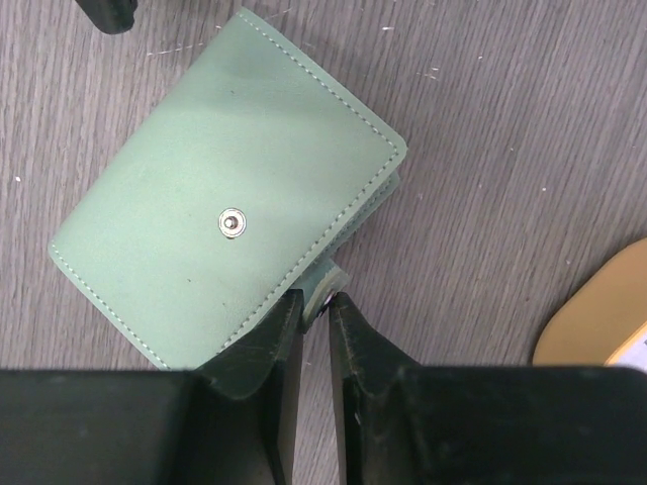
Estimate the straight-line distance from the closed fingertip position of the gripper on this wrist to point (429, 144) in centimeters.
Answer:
7.2

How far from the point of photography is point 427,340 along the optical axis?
7.09 inches

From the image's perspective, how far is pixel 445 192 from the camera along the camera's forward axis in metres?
0.167

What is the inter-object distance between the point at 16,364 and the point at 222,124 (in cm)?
13.5

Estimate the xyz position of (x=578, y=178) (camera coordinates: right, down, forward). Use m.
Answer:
(0.099, -0.025, 0.169)

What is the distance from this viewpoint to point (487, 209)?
0.557 feet

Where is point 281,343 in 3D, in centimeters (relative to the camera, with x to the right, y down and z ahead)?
(-0.9, 2.2, 9.7)

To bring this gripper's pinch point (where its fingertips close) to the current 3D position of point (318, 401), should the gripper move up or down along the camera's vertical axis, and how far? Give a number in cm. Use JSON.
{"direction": "down", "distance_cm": 4.7}

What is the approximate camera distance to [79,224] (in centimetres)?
13.9

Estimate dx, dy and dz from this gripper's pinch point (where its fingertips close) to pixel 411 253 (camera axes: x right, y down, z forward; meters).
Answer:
(0.038, -0.016, 0.023)

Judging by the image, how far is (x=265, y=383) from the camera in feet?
0.232

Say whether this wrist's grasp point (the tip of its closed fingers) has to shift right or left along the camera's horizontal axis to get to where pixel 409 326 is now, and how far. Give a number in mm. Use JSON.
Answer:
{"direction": "right", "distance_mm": 39}

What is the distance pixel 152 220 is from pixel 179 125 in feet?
0.099

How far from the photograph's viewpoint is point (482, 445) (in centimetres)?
3.0

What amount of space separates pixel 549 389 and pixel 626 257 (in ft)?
0.536

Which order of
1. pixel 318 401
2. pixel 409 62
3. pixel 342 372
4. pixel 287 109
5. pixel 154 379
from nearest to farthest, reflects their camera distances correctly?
pixel 154 379 → pixel 342 372 → pixel 287 109 → pixel 409 62 → pixel 318 401

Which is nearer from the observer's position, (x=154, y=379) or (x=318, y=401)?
(x=154, y=379)

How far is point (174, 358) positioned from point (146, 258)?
32mm

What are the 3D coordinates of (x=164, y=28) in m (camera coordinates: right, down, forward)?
(-0.054, -0.073, 0.149)

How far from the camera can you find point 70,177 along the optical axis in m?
0.158

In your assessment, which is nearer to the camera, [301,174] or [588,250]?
[301,174]

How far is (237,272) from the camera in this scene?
13.2cm

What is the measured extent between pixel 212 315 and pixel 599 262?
0.154 m

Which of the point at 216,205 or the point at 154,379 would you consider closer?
the point at 154,379

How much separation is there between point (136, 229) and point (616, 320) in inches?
6.30

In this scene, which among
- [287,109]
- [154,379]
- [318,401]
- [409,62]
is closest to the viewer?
[154,379]

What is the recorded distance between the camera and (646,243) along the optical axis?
0.536ft
